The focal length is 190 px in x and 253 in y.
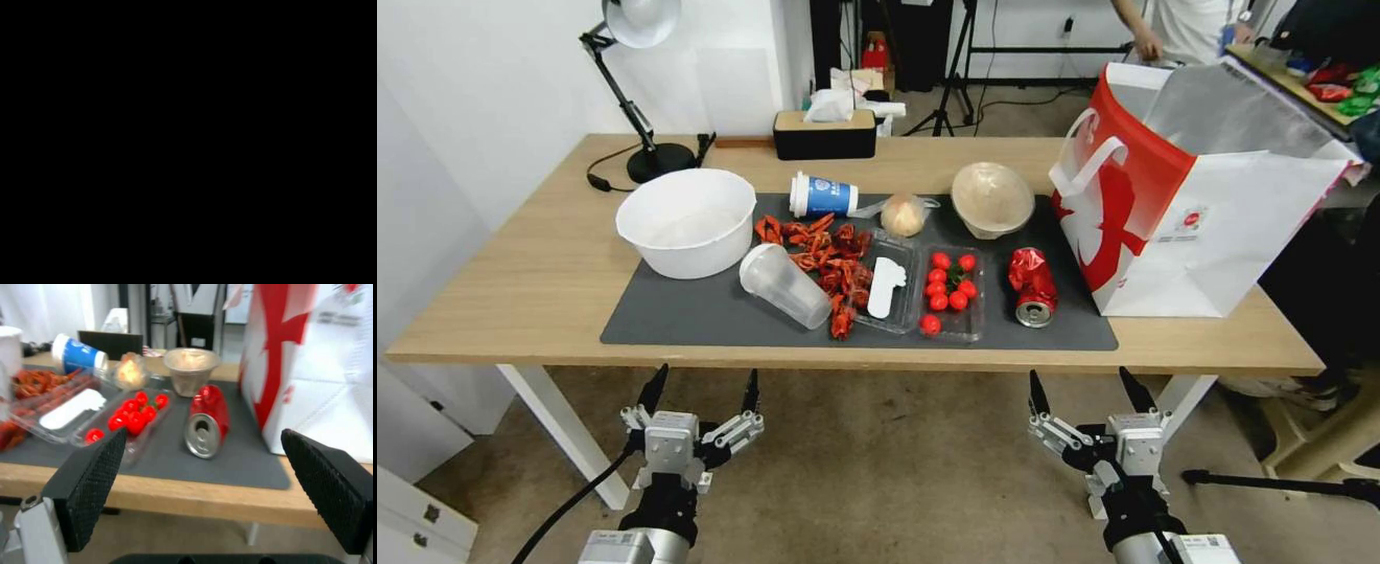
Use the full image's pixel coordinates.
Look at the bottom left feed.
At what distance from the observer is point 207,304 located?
251.4cm

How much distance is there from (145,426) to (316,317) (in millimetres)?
270

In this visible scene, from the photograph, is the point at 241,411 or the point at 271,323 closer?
the point at 271,323

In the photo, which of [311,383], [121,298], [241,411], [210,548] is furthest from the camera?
[210,548]

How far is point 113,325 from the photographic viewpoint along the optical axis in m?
0.743

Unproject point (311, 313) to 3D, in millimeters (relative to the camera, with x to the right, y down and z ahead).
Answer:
(158, -106, 238)

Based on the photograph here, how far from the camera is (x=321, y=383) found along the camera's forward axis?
0.877ft

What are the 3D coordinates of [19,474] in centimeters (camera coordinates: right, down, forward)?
(-22.2, 5.0, 24.7)

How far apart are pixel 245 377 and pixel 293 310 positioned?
189 mm

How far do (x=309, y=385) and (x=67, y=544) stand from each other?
0.303m

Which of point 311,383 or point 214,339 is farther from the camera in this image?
point 214,339

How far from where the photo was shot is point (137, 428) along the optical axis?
31.3cm

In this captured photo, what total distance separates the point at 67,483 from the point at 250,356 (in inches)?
15.85

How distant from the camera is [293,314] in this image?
259mm

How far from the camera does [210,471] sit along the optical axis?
0.268 metres

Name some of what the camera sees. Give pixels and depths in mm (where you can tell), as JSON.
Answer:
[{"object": "clear lidded bowl", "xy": [191, 370]}, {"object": "crushed red can", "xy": [207, 420], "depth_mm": 275}, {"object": "wrapped tan ball", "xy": [129, 371], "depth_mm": 479}, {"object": "takeout bag", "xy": [315, 362], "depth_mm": 258}]

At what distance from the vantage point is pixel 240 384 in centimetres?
51.3

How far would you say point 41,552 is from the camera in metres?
0.056
